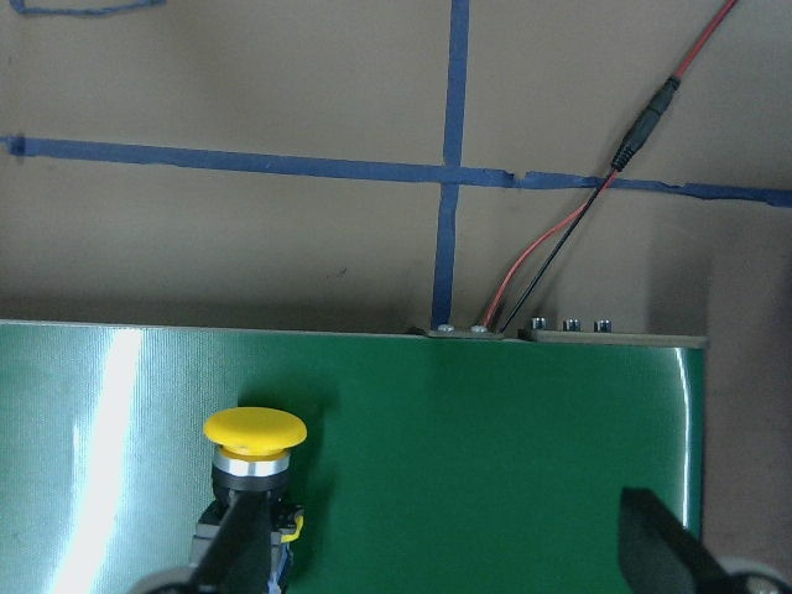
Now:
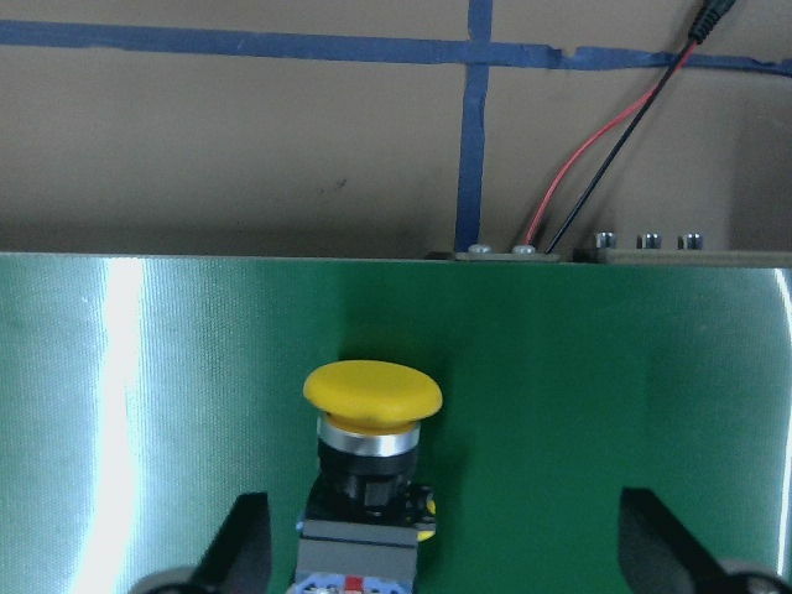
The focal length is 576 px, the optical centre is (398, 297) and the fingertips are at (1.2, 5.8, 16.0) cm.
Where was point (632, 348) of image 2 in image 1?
[550, 407]
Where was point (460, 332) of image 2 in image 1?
[418, 391]
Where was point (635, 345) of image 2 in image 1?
[552, 406]
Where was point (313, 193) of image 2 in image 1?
[320, 278]
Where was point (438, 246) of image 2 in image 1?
[418, 322]
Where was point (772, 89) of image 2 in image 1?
[679, 205]
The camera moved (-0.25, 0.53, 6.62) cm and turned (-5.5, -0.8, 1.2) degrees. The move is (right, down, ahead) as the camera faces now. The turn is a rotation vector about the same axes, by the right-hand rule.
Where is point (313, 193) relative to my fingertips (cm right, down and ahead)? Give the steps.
In image 1: (320, 278)
Lens distortion: small
Without the rotation = (320, 278) rotated by (5.5, 0.8, -1.2) degrees = (327, 224)
Parallax in y = 224 − 193 = 31 px
Pixels from centre = 224 − 297 = -73 px
Depth = (focal length × move down − pixels from centre × move ahead) ÷ parallax = (576 × 0.53 − (-73) × 6.62) ÷ 31 = (305.28 − (-483.26)) ÷ 31 = 788.54 ÷ 31 = 25.4 cm
Right of the camera = (x − centre x) × depth ÷ focal length = (313 − 398) × 25.4 ÷ 576 = -3.7 cm
Down from the camera = (y − centre y) × depth ÷ focal length = (193 − 297) × 25.4 ÷ 576 = -4.6 cm
Offset = (right, down, depth) − fingertips = (-3.7, -4.6, 25.4) − (1.2, 5.8, 16.0) = (-4.9, -10.4, 9.4) cm
Would closing now pinch that exact spot? no
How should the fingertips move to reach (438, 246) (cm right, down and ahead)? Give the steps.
In image 1: (418, 322)
Lens distortion: small
Without the rotation = (418, 322) rotated by (5.5, 0.8, -1.2) degrees = (426, 266)
Parallax in y = 266 − 246 = 20 px
Pixels from centre = 266 − 297 = -31 px
Depth = (focal length × move down − pixels from centre × move ahead) ÷ parallax = (576 × 0.53 − (-31) × 6.62) ÷ 20 = (305.28 − (-205.22)) ÷ 20 = 510.5 ÷ 20 = 25.5 cm
Right of the camera = (x − centre x) × depth ÷ focal length = (438 − 398) × 25.5 ÷ 576 = 1.8 cm
Down from the camera = (y − centre y) × depth ÷ focal length = (246 − 297) × 25.5 ÷ 576 = -2.3 cm
Offset = (right, down, depth) − fingertips = (1.8, -2.3, 25.5) − (1.2, 5.8, 16.0) = (0.6, -8.1, 9.5) cm
Would closing now pinch that exact spot? no
